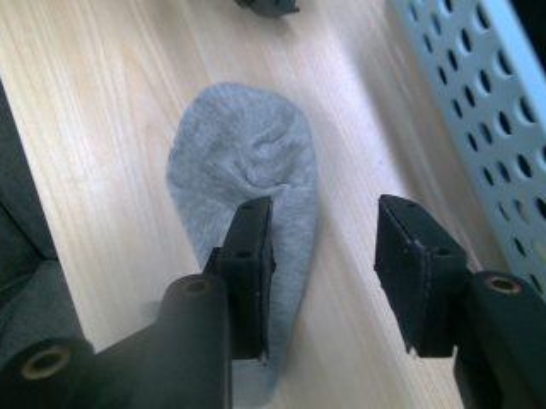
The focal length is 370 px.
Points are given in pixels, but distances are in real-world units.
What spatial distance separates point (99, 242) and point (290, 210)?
9.9cm

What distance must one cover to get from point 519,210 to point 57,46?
0.23 meters

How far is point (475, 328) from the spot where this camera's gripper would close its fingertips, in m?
0.05

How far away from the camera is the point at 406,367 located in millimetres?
163

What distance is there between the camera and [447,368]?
0.525 ft

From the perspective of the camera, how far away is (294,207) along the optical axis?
170 millimetres

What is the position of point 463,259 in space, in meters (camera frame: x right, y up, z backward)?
(0.038, -0.011, -0.071)

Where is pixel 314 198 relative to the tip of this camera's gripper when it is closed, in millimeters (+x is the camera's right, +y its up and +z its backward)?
(4, 9, -59)

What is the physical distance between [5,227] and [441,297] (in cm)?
33.6

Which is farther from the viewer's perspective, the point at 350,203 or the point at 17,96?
the point at 17,96

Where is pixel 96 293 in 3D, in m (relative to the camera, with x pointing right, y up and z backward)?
(-0.088, -0.045, -0.191)

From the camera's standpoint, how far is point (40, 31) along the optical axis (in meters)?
0.20

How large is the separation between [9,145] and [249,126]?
0.23 meters

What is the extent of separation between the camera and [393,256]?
92 millimetres

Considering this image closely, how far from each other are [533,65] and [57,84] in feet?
0.70

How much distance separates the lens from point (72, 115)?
0.651 ft

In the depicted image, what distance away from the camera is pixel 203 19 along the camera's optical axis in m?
0.19

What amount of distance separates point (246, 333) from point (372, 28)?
0.515 feet

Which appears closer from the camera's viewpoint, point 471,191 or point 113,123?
point 471,191

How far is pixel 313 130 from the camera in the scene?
0.18 meters

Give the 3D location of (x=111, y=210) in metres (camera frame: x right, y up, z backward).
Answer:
(-0.081, -0.003, -0.192)

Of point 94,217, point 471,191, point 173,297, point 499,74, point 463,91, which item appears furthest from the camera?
point 94,217

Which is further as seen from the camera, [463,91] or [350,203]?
[350,203]

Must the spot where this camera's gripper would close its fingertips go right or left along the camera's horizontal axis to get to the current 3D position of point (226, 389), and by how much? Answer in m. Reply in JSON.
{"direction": "left", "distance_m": 0.021}

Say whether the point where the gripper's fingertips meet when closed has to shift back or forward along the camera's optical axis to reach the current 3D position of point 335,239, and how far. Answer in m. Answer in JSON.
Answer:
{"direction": "forward", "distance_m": 0.061}

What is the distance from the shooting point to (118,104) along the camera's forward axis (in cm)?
19.4

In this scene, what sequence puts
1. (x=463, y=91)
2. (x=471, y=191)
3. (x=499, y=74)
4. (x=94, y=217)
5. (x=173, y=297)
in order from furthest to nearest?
(x=94, y=217) → (x=471, y=191) → (x=463, y=91) → (x=499, y=74) → (x=173, y=297)
